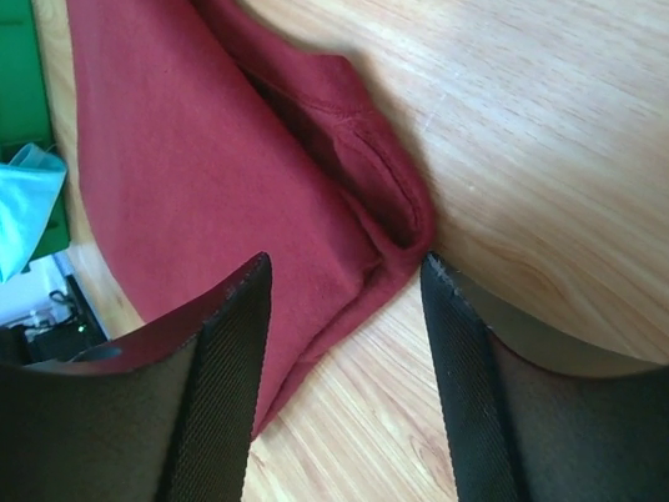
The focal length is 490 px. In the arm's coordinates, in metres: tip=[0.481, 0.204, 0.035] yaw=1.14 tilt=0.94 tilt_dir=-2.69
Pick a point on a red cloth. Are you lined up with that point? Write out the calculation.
Red cloth: pixel (230, 145)
Where the gripper would land if lowered straight down: (357, 262)
Offset right in the image ≈ -0.063 m
Offset up in the image ≈ 0.028 m
Image right, in the arm's axes = (cos(yaw), sin(yaw)) = (cos(1.14), sin(1.14)) = (0.418, 0.909)
Image up, in the arm's axes = (-sin(yaw), cos(yaw)) = (-0.909, 0.418)
Move = offset right × image right + offset up × image up = -0.063 × (0.418, 0.909) + 0.028 × (-0.909, 0.418) = (-0.052, -0.046) m
Target = tip + move = (0.481, 0.204) + (-0.052, -0.046) = (0.429, 0.158) m
Distance to move = √((-0.052)² + (-0.046)²) = 0.069 m
Lined up (within 0.02 m)? 0.069 ≥ 0.02, so no
